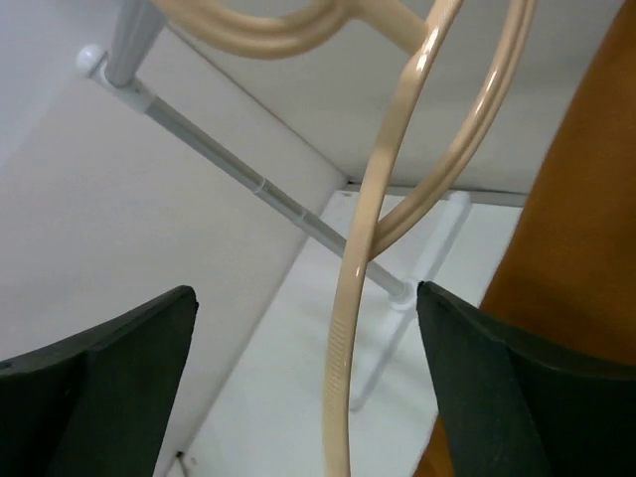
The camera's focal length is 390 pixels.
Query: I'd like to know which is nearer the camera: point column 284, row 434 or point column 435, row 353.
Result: It's point column 435, row 353.
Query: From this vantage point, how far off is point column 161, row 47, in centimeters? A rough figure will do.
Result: About 71 cm from the camera.
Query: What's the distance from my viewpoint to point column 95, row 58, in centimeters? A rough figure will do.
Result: Close to 32 cm.
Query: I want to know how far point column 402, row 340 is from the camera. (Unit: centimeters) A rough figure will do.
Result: That's 58 cm.
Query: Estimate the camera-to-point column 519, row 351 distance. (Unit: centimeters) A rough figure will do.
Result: It's roughly 8 cm from the lens.
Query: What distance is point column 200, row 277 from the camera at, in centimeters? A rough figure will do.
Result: The camera is 82 cm from point column 200, row 277.
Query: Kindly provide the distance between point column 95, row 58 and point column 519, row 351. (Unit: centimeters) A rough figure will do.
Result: Around 37 cm.
